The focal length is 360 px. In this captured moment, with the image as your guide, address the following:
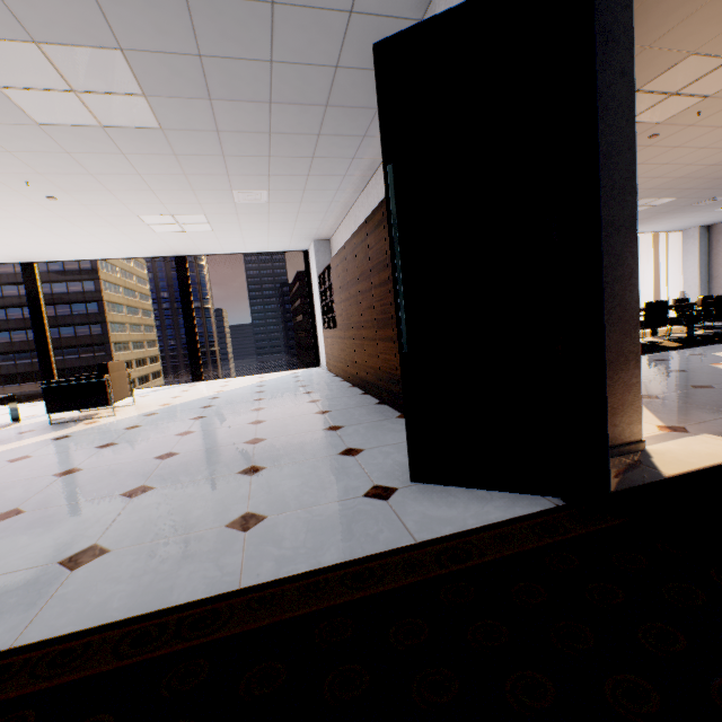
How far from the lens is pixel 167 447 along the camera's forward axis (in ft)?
11.3

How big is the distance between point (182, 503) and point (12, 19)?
10.2 feet

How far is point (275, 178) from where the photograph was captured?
15.7 ft

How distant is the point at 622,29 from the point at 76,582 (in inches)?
157

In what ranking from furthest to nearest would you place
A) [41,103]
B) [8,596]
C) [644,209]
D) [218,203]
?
[644,209]
[218,203]
[41,103]
[8,596]

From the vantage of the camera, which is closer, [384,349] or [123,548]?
[123,548]

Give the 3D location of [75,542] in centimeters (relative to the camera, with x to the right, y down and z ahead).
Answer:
(-149, 94, 188)

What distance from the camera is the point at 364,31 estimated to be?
252cm

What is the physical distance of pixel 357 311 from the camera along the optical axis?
511cm

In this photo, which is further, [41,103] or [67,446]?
[67,446]

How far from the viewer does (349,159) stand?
175 inches

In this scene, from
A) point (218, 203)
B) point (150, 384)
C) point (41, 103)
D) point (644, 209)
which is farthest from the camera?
point (150, 384)

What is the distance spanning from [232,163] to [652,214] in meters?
10.1

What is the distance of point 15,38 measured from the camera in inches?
91.0

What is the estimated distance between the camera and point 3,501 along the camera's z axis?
2.51 meters

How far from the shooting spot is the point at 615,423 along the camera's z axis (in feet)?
7.47

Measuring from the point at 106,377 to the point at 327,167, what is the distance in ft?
14.0

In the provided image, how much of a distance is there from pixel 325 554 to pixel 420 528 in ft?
1.49

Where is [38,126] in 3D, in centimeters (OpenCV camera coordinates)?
(-287, -209, 322)

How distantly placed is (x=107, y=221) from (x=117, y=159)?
233 centimetres

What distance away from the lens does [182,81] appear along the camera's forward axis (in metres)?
2.83

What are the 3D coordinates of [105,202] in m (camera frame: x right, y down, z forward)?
(-3.54, -2.20, 5.00)

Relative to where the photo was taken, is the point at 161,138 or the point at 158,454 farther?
the point at 161,138
